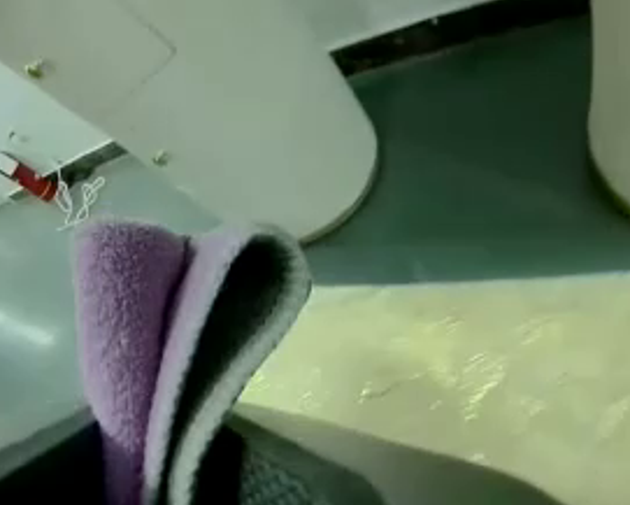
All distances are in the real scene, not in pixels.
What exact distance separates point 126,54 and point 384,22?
0.65m

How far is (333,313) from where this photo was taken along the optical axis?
197 mm

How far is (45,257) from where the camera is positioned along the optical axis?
53.05 inches

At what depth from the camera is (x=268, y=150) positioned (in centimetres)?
51.9

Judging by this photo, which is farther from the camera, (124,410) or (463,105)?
(463,105)

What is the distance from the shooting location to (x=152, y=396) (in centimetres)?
7.9

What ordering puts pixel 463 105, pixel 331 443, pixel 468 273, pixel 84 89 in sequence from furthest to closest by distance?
pixel 463 105
pixel 468 273
pixel 84 89
pixel 331 443

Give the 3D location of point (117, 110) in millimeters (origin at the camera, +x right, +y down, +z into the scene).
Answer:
(-242, -187, 381)

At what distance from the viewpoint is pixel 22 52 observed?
26.9 centimetres

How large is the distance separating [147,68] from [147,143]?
128 millimetres

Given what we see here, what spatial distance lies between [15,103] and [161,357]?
5.410 ft

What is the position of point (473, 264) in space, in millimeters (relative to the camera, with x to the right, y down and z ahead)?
(258, 20, 612)

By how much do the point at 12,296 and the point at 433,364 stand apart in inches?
78.46

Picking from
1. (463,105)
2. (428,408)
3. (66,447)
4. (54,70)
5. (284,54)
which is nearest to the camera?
(66,447)

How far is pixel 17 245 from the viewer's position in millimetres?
1581

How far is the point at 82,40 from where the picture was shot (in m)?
0.28

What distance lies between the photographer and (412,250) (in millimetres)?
666

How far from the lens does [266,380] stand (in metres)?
0.19

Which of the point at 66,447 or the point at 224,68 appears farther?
the point at 224,68

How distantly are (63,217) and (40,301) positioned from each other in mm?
465

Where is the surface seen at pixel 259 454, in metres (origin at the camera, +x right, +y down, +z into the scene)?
(-0.010, 0.046, 0.077)

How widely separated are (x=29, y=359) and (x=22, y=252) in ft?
2.62

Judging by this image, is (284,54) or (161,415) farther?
(284,54)
